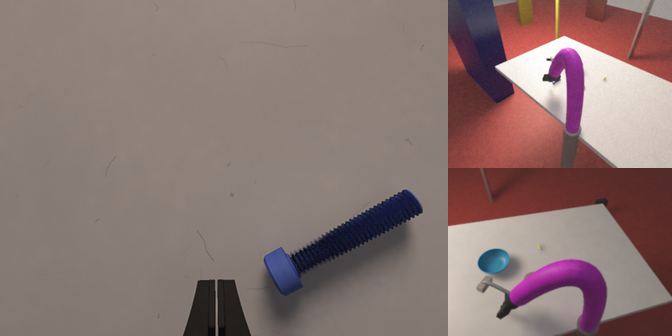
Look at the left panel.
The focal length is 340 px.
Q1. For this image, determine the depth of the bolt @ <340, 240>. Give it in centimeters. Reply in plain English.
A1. The range from the camera to the bolt @ <340, 240> is 14 cm.

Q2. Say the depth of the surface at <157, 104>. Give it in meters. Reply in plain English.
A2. The distance from the camera to the surface at <157, 104> is 0.16 m.

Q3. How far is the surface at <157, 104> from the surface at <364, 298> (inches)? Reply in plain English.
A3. Measured in 3D, the distance from the surface at <157, 104> to the surface at <364, 298> is 5 in.

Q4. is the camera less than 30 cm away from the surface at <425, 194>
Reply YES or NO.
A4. YES

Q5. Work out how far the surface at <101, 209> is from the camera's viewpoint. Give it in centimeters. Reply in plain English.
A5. The surface at <101, 209> is at a depth of 17 cm.

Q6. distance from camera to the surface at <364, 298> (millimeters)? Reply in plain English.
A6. The camera sees the surface at <364, 298> at a depth of 153 mm.

